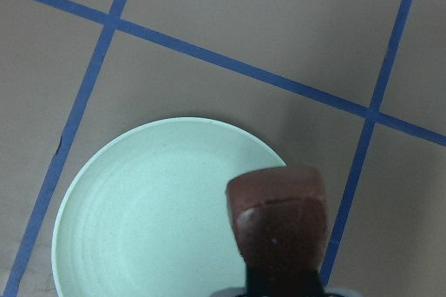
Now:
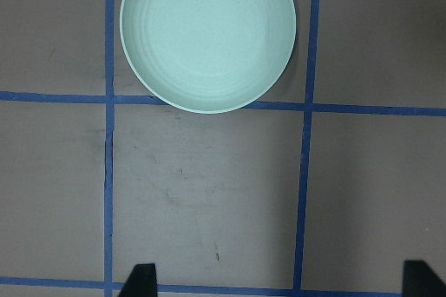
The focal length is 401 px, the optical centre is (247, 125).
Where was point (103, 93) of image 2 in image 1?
[0, 292]
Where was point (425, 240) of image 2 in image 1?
out of view
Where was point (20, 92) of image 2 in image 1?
out of view
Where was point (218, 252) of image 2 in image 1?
out of view
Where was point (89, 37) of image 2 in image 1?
[8, 206]
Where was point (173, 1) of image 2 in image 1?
[149, 189]
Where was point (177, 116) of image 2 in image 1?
out of view
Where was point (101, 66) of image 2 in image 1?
[10, 251]
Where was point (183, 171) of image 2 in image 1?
out of view
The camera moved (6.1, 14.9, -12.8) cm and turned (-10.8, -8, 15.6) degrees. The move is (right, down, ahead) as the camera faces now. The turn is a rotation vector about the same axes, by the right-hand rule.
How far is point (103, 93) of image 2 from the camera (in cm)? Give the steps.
Same point in image 1: (0, 292)
Lens distortion: small
Without the rotation = (0, 292) rotated by (10.8, 8, -15.6) degrees = (121, 247)
Shift in y = 247 - 93 = 154 px
Pixels from centre = 247 - 125 = 122 px
Depth = (focal length × move down - pixels from centre × move ahead) / shift = (401 × 14.9 - 122 × (-12.8)) / 154 = (5974.9 - (-1561.6)) / 154 = 7536.5 / 154 = 48.9 cm
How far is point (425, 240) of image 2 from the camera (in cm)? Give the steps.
Same point in image 1: out of view, so can't triangulate
Depth by eye ≈ 51.0 cm
